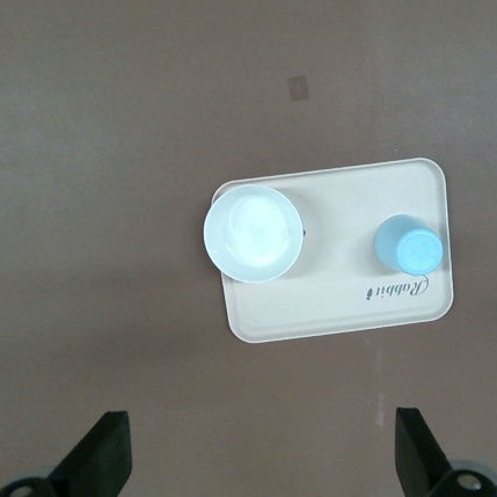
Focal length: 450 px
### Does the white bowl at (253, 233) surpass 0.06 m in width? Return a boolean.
true

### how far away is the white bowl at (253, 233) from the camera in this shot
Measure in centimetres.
I'd say 57.7 cm.

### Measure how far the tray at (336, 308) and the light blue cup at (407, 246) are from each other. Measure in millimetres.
Best guess: 148 mm.

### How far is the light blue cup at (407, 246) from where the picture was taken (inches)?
Roughly 20.2 in.

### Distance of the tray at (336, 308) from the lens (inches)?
The depth is 24.1 in.

